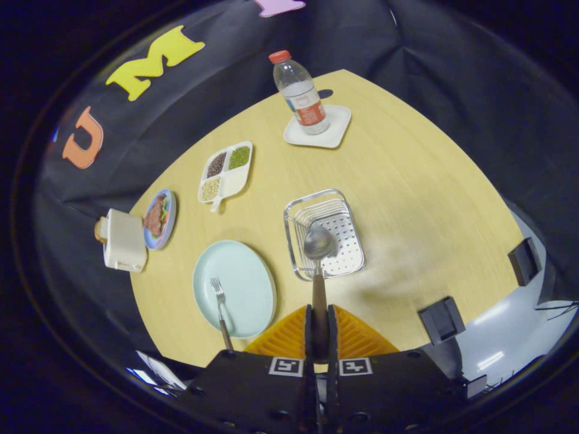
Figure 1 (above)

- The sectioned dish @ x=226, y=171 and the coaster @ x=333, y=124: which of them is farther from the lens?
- the sectioned dish
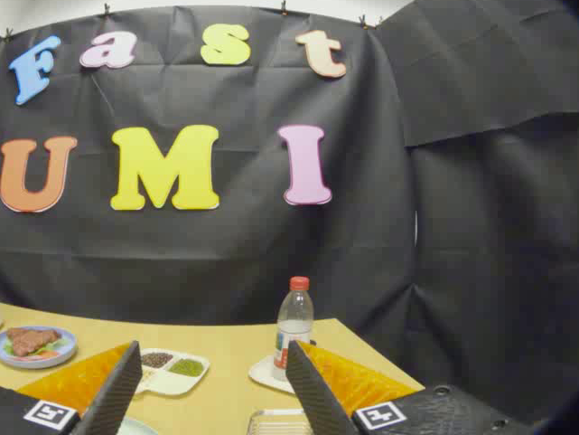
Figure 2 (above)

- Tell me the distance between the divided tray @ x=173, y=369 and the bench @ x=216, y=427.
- approx. 7.3in
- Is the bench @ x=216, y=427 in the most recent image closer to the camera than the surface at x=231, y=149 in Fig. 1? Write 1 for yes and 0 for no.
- 1
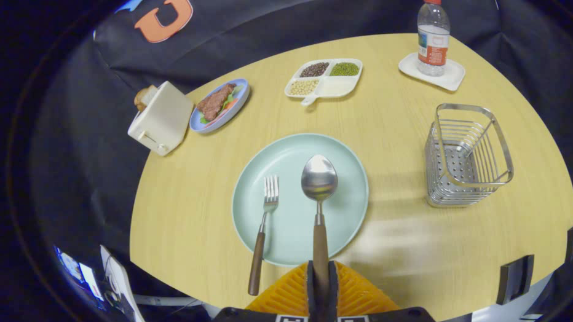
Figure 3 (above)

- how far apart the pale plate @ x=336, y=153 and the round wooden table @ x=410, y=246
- approx. 6.7in
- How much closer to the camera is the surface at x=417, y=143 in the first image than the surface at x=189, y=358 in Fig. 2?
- 8.8in
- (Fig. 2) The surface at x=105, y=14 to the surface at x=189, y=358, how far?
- approx. 61.6in
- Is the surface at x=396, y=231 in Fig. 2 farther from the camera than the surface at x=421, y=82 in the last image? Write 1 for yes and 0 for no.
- 1
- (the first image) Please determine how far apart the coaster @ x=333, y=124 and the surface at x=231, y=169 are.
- approx. 9.8in
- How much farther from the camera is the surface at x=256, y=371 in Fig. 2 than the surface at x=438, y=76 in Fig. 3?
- 7.6in
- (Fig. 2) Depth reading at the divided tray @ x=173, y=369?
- approx. 17.2in
